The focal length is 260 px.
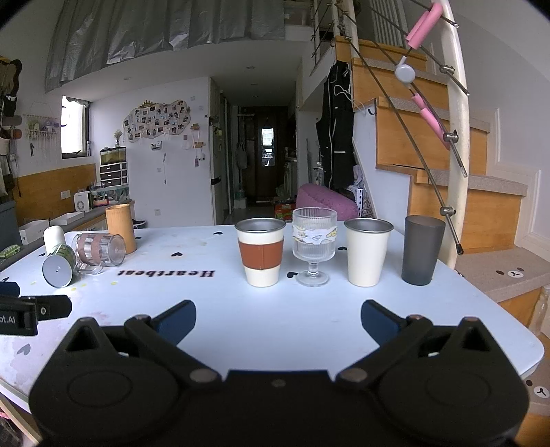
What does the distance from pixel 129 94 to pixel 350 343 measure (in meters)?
3.432

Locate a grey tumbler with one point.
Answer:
(421, 249)

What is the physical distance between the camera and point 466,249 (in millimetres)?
651

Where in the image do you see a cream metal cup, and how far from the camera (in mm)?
(367, 256), 381 mm

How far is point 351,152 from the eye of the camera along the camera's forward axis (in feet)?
3.431

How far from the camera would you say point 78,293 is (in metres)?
0.360

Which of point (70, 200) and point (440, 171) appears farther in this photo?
point (70, 200)

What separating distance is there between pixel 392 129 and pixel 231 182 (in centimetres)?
343.2

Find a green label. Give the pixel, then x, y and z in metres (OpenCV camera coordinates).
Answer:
[67, 252], at (-0.447, 0.028, 0.397)

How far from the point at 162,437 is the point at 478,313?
425mm

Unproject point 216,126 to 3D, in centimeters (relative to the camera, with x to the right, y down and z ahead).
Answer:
(-80.1, -138.7, 288.6)

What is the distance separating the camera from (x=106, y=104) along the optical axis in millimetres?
2364

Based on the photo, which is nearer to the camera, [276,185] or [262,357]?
[262,357]

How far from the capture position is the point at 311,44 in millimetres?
1609

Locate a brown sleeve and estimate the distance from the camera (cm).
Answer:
[262, 256], 39.1 cm

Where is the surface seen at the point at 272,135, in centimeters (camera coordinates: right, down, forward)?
(-14.6, -186.8, 436.0)

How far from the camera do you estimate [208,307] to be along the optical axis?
1.171ft

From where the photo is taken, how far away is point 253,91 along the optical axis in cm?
325.8

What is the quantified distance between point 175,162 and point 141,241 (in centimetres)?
240.7

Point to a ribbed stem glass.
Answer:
(314,246)

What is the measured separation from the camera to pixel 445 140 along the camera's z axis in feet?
1.450
